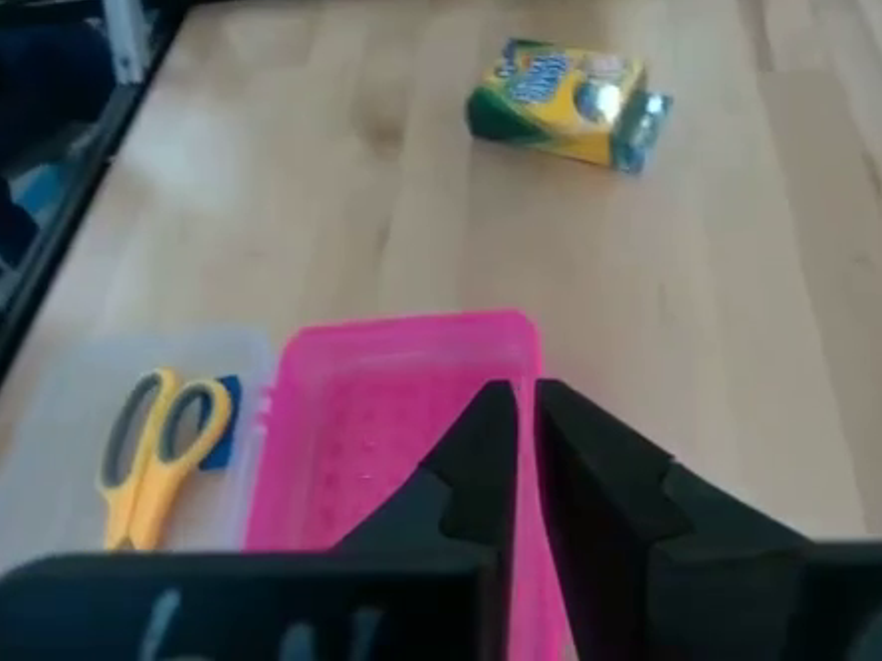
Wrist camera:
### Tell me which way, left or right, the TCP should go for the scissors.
left

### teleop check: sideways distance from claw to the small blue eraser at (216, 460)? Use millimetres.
left 142mm

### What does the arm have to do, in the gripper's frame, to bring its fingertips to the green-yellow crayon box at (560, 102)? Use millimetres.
right 48mm / up 30mm / forward 321mm

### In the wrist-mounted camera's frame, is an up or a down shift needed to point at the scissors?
down

